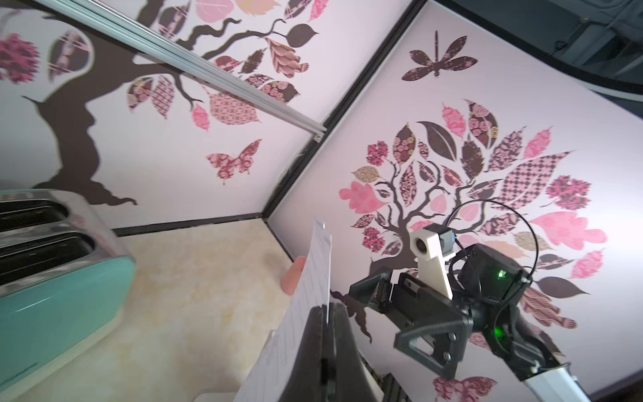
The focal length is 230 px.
Prompt: depth of the spot at pixel <365, 237>
(Unit: centimeters) Format: JSON
Response: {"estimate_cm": 81.9}

Prompt: How much distance separates the camera from the spot at pixel <568, 129> in centimeters? Format: JSON
Response: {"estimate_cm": 58.1}

Prompt: In this photo, does the spot at pixel <345, 58> lie less than 40 cm from the point the shot was taken from? Format: JSON
Response: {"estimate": false}

Prompt: Are the camera and the spot at pixel <419, 165> separated by more than 50 cm? Format: JSON
Response: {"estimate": true}

Prompt: depth from camera for the spot at pixel <480, 226>
(Unit: centimeters) Format: JSON
Response: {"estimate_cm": 67.2}

